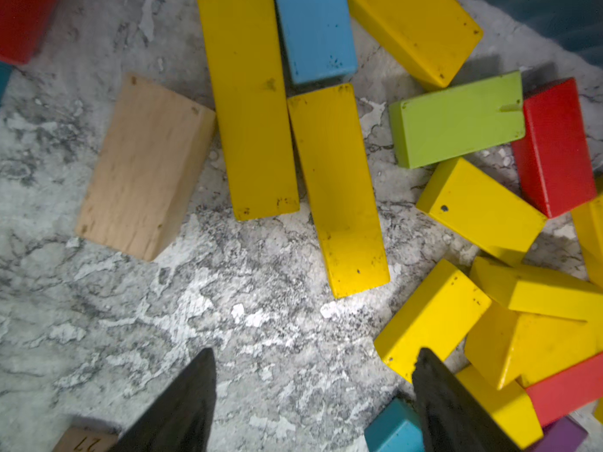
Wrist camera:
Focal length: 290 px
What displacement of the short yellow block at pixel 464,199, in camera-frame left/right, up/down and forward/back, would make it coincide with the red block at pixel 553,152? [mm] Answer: 44 millimetres to the right, 21 millimetres up, 2 millimetres forward
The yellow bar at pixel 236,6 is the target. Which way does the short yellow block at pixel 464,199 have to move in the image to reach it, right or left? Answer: left
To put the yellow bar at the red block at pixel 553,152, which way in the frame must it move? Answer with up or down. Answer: down
